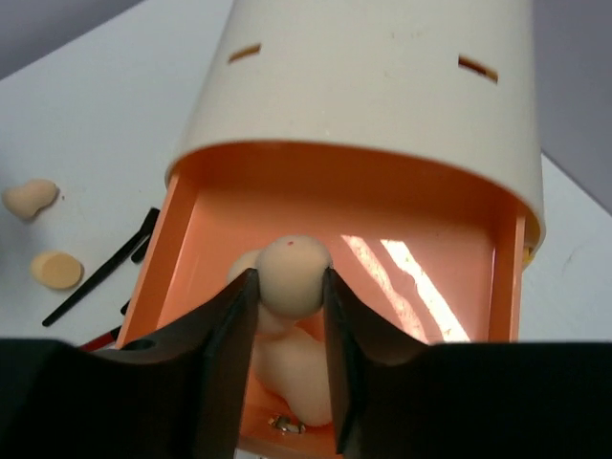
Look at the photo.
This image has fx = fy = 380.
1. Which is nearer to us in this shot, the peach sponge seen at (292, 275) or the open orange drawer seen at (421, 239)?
peach sponge
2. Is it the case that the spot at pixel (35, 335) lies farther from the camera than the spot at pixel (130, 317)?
yep
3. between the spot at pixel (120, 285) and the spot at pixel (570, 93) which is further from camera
spot at pixel (120, 285)
